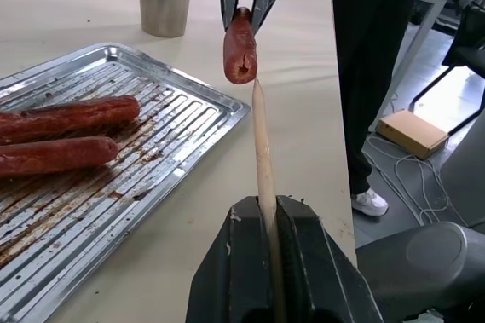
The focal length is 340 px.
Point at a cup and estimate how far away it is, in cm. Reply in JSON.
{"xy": [164, 5], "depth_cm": 34.2}
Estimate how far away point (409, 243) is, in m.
0.37
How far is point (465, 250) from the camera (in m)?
0.33
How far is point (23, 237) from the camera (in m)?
0.15
